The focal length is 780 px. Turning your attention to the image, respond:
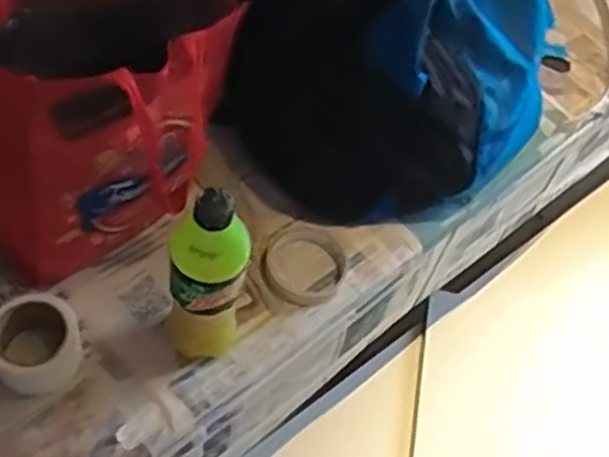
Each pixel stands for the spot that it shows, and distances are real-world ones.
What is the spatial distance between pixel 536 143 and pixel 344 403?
0.647 meters

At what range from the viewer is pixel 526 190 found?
103.4 cm

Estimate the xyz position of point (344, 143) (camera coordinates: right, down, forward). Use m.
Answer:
(0.042, -0.090, 0.833)

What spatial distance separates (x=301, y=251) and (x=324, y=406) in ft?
2.256

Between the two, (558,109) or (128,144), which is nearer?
(128,144)

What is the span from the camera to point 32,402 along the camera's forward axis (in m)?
0.704

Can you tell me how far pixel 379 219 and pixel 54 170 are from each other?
352 millimetres

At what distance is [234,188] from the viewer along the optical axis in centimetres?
86.4

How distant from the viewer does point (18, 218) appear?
73.6 centimetres

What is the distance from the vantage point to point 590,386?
5.454 feet

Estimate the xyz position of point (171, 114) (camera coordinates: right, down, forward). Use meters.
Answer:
(-0.123, -0.105, 0.718)

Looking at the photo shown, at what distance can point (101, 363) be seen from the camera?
0.737m

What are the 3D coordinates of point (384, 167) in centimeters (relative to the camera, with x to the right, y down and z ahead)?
(8.2, -6.3, 81.3)

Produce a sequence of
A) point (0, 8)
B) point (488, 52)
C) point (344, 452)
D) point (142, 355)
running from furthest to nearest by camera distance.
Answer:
point (344, 452) > point (488, 52) > point (142, 355) > point (0, 8)

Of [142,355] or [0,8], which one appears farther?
[142,355]

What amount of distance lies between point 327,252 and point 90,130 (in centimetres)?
30.0

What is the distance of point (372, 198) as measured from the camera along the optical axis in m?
0.834

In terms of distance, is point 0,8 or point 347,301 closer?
point 0,8

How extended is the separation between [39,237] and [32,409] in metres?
0.161

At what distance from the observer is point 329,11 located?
2.794ft

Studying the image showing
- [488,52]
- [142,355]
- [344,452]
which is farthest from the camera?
[344,452]

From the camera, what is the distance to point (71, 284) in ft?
2.547

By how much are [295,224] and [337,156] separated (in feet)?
0.285
